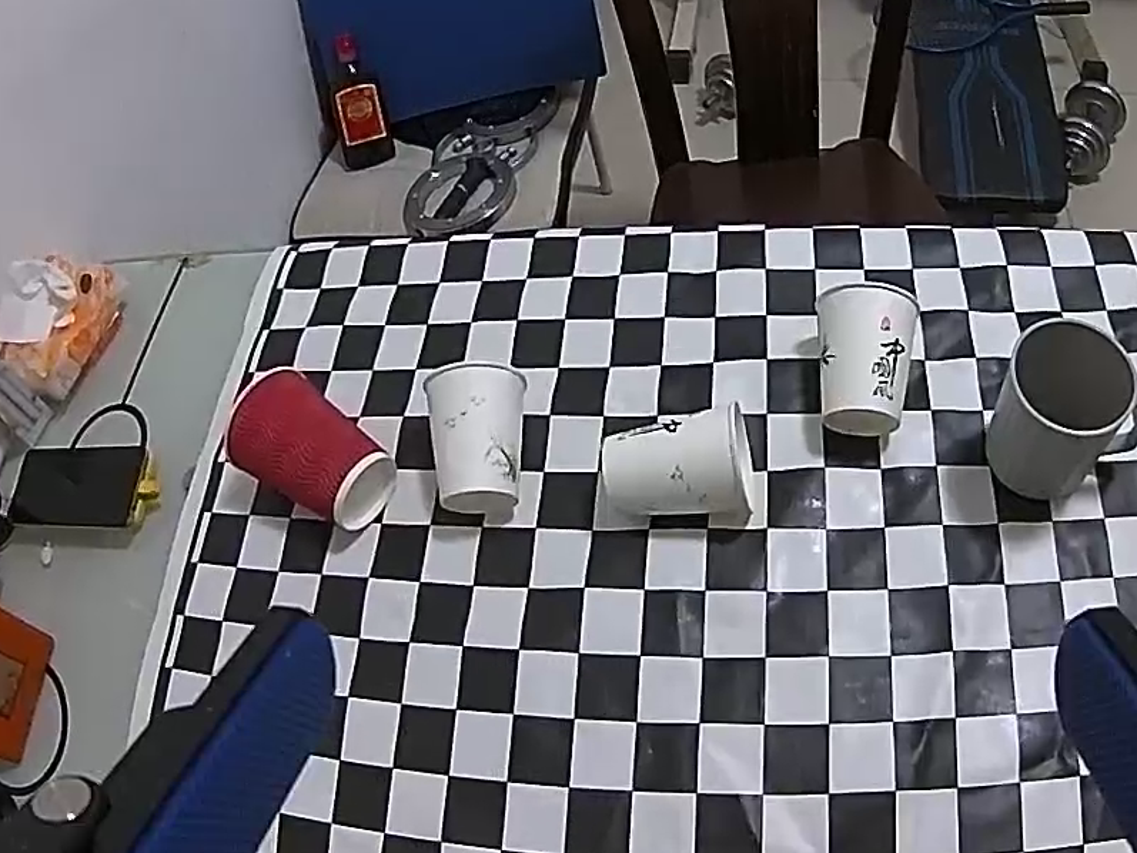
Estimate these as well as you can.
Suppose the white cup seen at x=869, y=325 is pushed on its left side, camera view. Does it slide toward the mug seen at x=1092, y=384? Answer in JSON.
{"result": "yes"}
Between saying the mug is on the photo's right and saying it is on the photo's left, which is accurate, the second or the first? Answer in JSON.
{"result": "the first"}
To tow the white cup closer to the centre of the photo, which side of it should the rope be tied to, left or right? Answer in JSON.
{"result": "left"}
